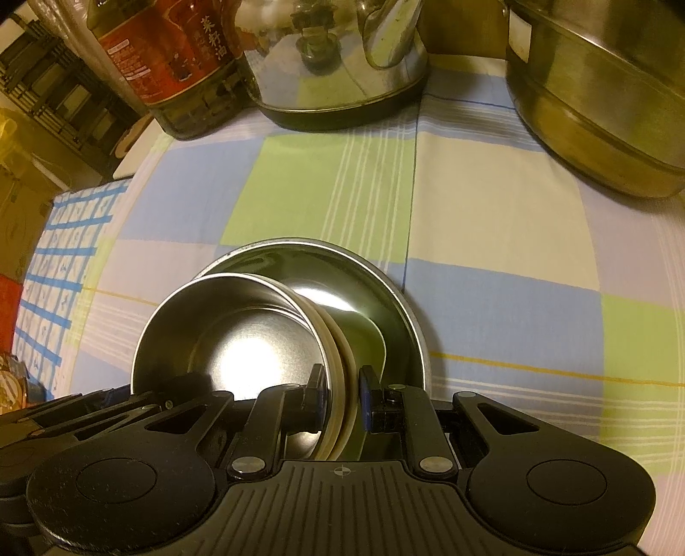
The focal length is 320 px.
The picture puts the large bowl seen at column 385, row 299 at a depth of 8.5 inches.
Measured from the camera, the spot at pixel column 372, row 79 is 10.5 inches away.
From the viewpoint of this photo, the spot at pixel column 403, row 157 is 11.5 inches away.
